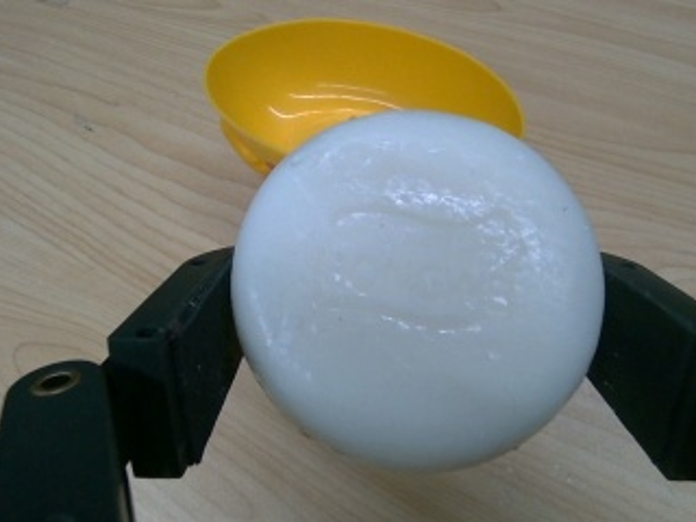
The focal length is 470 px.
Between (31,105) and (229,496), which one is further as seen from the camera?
(31,105)

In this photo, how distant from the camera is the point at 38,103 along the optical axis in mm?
277

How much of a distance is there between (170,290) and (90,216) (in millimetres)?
184

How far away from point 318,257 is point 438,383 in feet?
0.087

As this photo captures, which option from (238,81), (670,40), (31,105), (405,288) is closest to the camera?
(405,288)

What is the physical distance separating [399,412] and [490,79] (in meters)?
0.145

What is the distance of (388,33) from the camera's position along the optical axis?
0.618ft

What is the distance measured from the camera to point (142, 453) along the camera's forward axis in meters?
0.068

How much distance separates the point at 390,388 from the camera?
0.230 feet

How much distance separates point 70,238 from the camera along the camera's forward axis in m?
0.229

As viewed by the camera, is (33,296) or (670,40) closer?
(33,296)

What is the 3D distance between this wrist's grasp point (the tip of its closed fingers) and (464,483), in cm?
9.1

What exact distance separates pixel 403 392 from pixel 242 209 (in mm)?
172

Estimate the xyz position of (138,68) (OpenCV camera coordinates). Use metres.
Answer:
(-0.123, -0.113, 0.282)

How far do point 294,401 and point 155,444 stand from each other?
20 millimetres

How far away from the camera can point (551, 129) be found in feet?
0.757

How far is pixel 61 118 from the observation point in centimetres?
26.9

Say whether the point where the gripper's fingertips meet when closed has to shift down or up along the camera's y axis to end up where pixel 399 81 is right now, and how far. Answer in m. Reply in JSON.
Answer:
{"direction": "up", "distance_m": 0.082}

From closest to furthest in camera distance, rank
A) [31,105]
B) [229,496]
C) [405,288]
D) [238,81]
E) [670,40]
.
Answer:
[405,288] → [229,496] → [238,81] → [670,40] → [31,105]

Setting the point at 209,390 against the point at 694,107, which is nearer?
the point at 209,390

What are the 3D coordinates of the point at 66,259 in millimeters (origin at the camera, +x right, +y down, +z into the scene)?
(-130, 0, 223)

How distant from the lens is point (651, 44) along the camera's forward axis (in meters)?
0.252

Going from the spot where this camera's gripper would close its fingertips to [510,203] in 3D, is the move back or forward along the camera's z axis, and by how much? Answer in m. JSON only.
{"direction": "back", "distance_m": 0.037}

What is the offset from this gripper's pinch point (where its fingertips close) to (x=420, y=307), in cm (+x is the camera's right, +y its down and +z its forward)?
(-0.2, 0.1, -4.0)

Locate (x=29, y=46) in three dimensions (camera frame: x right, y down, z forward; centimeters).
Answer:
(-20.0, -13.4, 30.3)

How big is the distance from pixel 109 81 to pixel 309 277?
0.873 ft

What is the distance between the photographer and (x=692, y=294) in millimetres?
184
